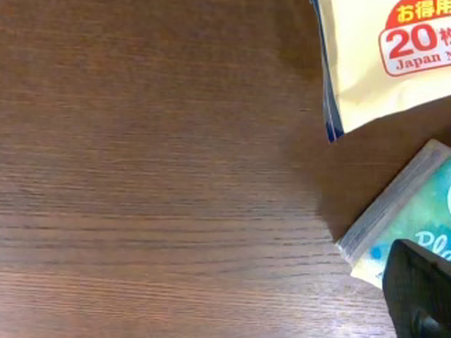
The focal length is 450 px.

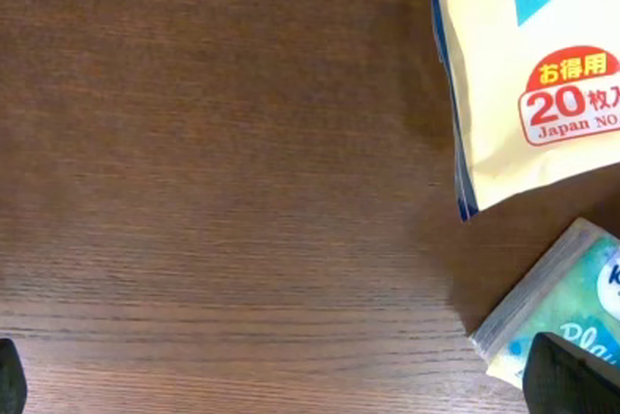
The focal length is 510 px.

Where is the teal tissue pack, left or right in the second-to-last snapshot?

Right.

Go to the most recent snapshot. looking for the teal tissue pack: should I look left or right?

Right.

